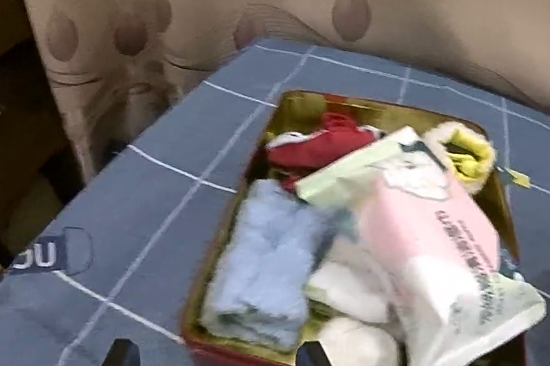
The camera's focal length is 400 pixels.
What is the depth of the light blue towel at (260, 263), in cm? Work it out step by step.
Physical size ≈ 4.9 cm
Edges: (224, 250), (306, 281)
Size in the image = √((306 − 224)² + (281 − 250)²) = 88 px
Depth = focal length × physical size ÷ size in the image = 400 × 4.9 ÷ 88 = 22.3 cm
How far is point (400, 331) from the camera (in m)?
0.191
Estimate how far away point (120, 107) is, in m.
0.697
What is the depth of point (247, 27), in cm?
51.4
